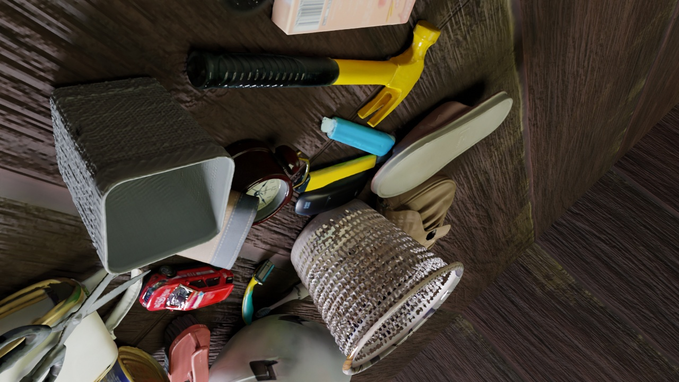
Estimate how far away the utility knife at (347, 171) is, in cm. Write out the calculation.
Edge pixels: (302, 183), (385, 158)
Physical span across the line of sight ≈ 12.0 cm
Apparent span = √((385 − 302)² + (183 − 158)²) = 87 px
Focal length ≈ 490 px
Distance = focal length × physical span / apparent span = 490 × 12.0 / 87 = 67.6 cm
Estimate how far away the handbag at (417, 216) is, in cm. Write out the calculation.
Edge pixels: (377, 201), (452, 201)
Physical span across the line of sight ≈ 13.2 cm
Apparent span = 452 − 377 = 75 px
Distance = focal length × physical span / apparent span = 490 × 13.2 / 75 = 86.2 cm
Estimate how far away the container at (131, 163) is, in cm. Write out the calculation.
Edge pixels: (110, 81), (180, 252)
Physical span across the line of sight ≈ 13.6 cm
Apparent span = √((180 − 110)² + (252 − 81)²) = 185 px
Distance = focal length × physical span / apparent span = 490 × 13.6 / 185 = 36.0 cm
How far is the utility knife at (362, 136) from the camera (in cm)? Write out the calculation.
Edge pixels: (321, 123), (391, 148)
Physical span across the line of sight ≈ 9.6 cm
Apparent span = √((391 − 321)² + (148 − 123)²) = 74 px
Distance = focal length × physical span / apparent span = 490 × 9.6 / 74 = 63.6 cm
